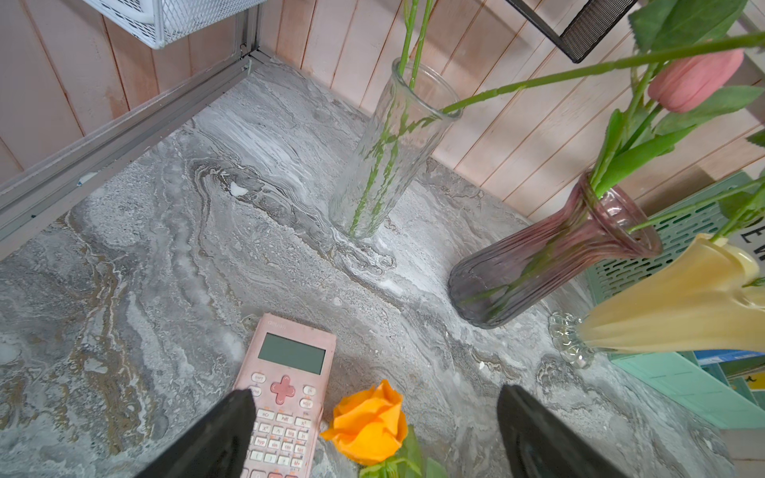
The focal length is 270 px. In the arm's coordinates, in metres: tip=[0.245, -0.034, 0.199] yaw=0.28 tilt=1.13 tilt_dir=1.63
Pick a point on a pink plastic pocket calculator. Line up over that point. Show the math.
Pink plastic pocket calculator: pixel (289, 373)
Spot straight below the gripper: (288, 423)
Offset right in the image: about -0.005 m
Offset up in the image: about 0.037 m
Image right, in the arm's axes = (cos(yaw), sin(yaw)) = (cos(0.28), sin(0.28)) = (0.961, 0.276)
Image up, in the arm's axes = (-sin(yaw), cos(yaw)) = (-0.276, 0.961)
Move = offset right * image right + offset up * image up = -0.005 * (0.961, 0.276) + 0.037 * (-0.276, 0.961) = (-0.015, 0.034) m
New position = tip + move = (0.245, -0.034) + (-0.015, 0.034) = (0.230, 0.000) m
Distance to move = sqrt((-0.015)^2 + 0.034^2) = 0.037 m
Already lined up (within 0.02 m)? 0.037 >= 0.02, so no
